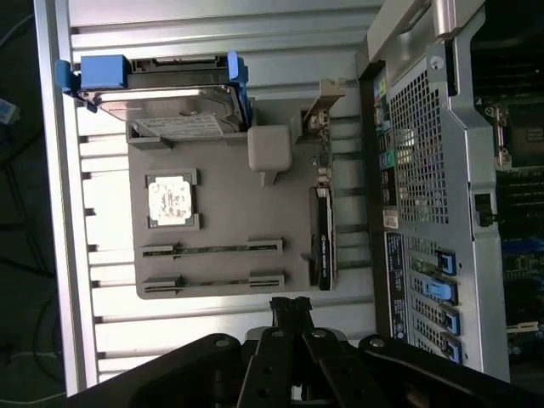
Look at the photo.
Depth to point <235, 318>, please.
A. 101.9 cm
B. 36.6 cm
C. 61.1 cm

B.

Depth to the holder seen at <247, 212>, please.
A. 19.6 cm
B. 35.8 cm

B.

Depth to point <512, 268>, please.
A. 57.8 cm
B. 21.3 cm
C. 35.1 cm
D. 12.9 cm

C.

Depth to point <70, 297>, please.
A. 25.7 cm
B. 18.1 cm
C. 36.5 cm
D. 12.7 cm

C.

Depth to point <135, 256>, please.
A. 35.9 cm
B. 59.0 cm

A.

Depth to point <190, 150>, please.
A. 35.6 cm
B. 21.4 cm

A.

